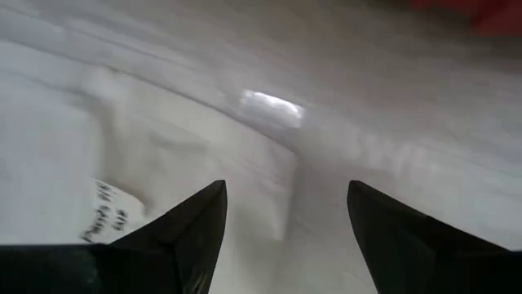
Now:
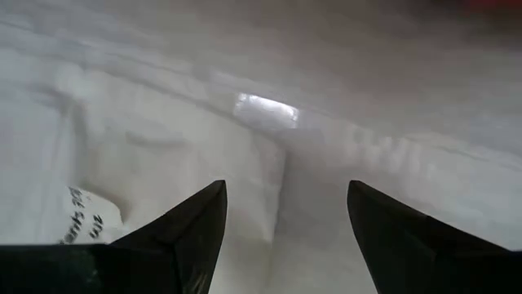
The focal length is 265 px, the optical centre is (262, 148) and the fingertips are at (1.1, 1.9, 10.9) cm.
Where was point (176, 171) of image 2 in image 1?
[193, 170]
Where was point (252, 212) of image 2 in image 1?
[262, 211]
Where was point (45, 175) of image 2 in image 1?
[73, 170]
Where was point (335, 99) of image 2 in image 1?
[340, 103]
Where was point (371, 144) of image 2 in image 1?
[373, 147]
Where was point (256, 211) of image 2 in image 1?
[266, 210]
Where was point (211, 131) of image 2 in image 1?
[226, 134]
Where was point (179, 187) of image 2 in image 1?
[196, 186]
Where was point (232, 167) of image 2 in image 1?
[244, 167]
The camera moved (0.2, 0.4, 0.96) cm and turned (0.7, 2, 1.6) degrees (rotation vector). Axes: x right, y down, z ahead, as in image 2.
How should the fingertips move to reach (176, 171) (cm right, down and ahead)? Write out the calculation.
In image 1: (193, 170)
Lens distortion: small
With the camera's turn undone = (193, 170) rotated by (-0.7, -2, -1.6) degrees = (184, 176)
Parallax in x = 184 − 176 = 8 px, too small to triangulate
Estimated depth ≈ 15.3 cm
Right of the camera = (x − centre x) × depth ÷ focal length = (176 − 262) × 15.3 ÷ 265 = -5.0 cm
Down from the camera = (y − centre y) × depth ÷ focal length = (171 − 148) × 15.3 ÷ 265 = 1.3 cm
From the fingertips = (right, down, depth) − fingertips = (-5.0, 1.3, 15.3) − (1.1, 1.9, 10.9) = (-6.1, -0.6, 4.4) cm
Between the fingers? no
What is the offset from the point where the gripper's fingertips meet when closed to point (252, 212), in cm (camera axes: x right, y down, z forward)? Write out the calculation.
In image 1: (262, 211)
Lens distortion: small
With the camera's turn undone = (262, 211) rotated by (-0.7, -2, -1.6) degrees = (255, 215)
Parallax in x = 255 − 252 = 3 px, too small to triangulate
Estimated depth ≈ 14.8 cm
Right of the camera = (x − centre x) × depth ÷ focal length = (252 − 262) × 14.8 ÷ 265 = -0.6 cm
Down from the camera = (y − centre y) × depth ÷ focal length = (212 − 148) × 14.8 ÷ 265 = 3.6 cm
From the fingertips = (right, down, depth) − fingertips = (-0.6, 3.6, 14.8) − (1.1, 1.9, 10.9) = (-1.7, 1.7, 3.9) cm
Between the fingers? no
